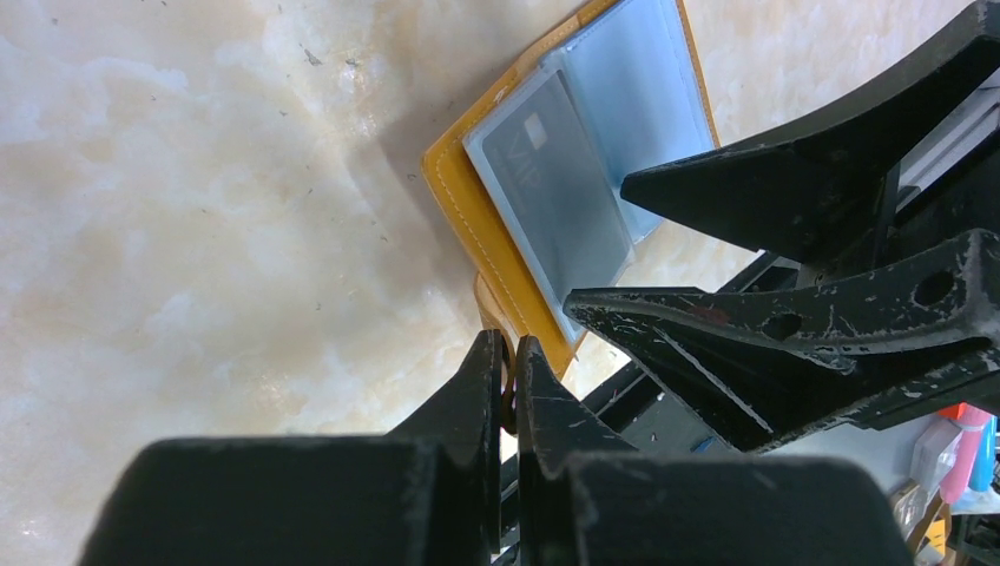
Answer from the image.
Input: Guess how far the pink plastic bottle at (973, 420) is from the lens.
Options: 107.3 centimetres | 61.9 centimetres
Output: 61.9 centimetres
